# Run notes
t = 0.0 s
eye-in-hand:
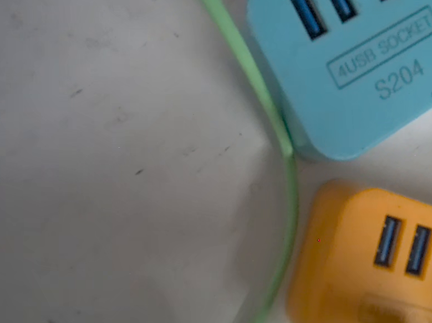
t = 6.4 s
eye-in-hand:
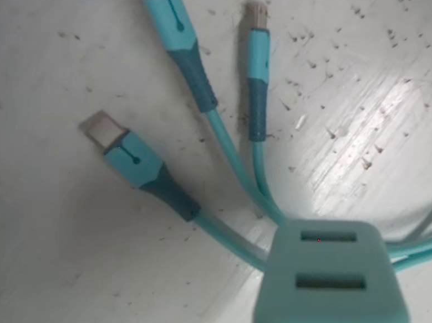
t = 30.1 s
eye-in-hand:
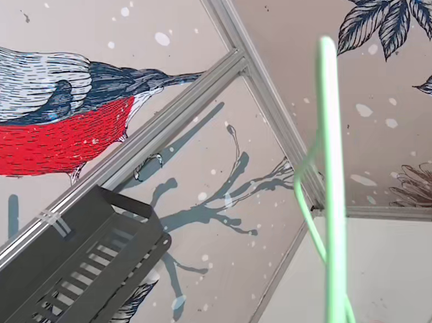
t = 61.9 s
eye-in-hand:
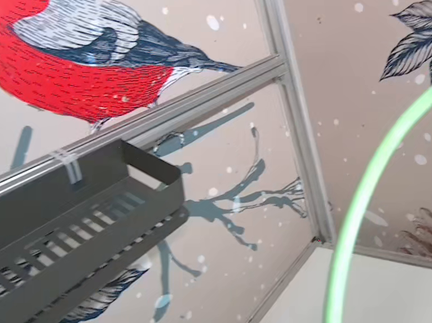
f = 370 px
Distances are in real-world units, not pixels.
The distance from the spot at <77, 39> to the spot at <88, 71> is 4.0 centimeters.
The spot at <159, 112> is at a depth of 58.8 centimeters.
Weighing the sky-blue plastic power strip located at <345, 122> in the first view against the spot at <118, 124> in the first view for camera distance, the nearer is the sky-blue plastic power strip located at <345, 122> in the first view.
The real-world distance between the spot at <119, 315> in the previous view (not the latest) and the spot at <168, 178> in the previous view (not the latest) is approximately 22.2 centimeters.
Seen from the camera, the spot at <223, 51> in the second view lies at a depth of 11.9 centimeters.
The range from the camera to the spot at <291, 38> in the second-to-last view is 71.9 centimeters.
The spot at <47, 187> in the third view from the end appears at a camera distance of 13.3 centimeters.
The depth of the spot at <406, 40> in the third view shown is 56.3 centimeters.
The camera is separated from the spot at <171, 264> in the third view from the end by 14.0 centimeters.
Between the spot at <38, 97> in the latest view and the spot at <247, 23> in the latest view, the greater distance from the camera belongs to the spot at <247, 23> in the latest view.
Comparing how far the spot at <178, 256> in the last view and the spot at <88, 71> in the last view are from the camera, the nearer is the spot at <88, 71> in the last view.
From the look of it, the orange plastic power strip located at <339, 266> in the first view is 9.1 centimeters from the camera.
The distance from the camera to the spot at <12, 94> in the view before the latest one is 60.1 centimeters.
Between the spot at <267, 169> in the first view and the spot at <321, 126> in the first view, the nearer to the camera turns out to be the spot at <321, 126> in the first view.
